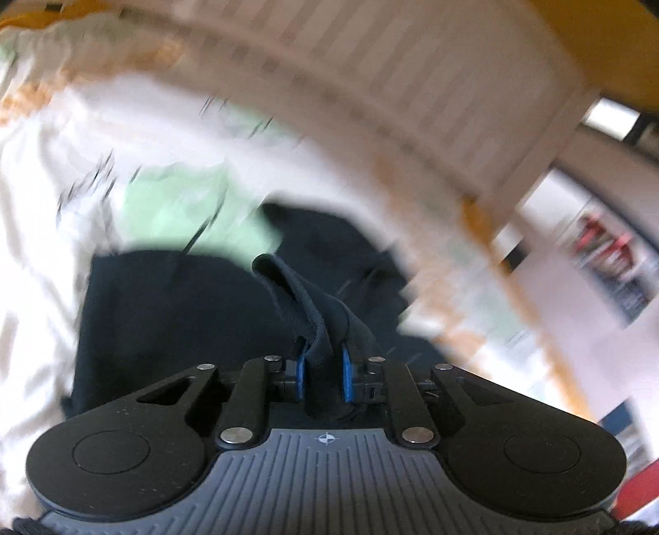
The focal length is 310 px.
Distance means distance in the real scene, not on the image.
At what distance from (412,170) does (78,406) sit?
1197mm

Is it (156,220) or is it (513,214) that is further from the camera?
(513,214)

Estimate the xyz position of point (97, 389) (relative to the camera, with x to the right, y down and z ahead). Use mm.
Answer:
(-140, 70, 138)

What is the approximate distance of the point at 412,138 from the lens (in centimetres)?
107.5

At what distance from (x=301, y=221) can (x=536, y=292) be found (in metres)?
0.928

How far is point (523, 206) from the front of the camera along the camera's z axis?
3.546 ft

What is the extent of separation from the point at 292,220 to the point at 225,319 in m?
0.190

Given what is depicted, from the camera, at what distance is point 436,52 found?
0.866 m

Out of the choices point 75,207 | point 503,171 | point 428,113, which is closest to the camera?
point 75,207

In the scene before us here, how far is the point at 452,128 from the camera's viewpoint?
1057 mm

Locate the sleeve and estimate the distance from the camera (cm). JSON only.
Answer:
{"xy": [305, 305], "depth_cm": 13.9}

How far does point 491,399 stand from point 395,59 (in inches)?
46.16

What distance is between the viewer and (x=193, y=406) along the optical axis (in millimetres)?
70

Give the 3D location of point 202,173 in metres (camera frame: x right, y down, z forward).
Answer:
(-0.187, -0.153, 0.419)

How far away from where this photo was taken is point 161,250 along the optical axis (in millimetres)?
258

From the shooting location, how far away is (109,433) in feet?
0.168

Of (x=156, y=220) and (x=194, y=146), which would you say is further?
(x=194, y=146)

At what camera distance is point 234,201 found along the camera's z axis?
0.418 m
